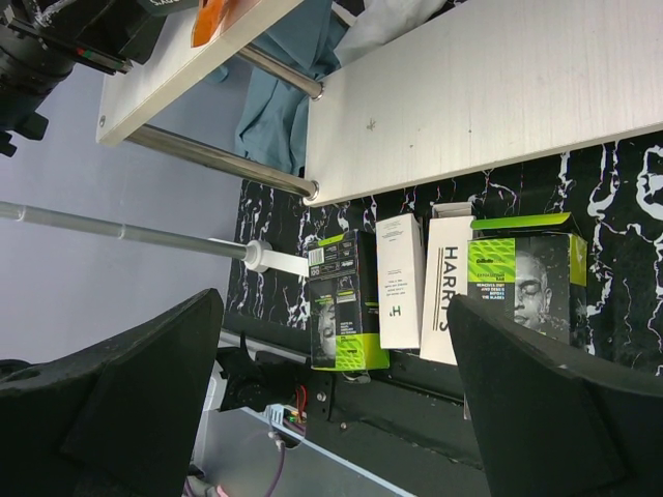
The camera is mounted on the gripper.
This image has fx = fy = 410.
Question: Depth reading at the slim white cardboard box at 399,233?
Answer: 0.512 m

Question: How long is the slim white cardboard box at 399,233, measured along its longest visible side?
Answer: 0.164 m

Question: The slim white cardboard box at 399,233 and the black-and-green box at 528,259: distance?
Answer: 0.170 m

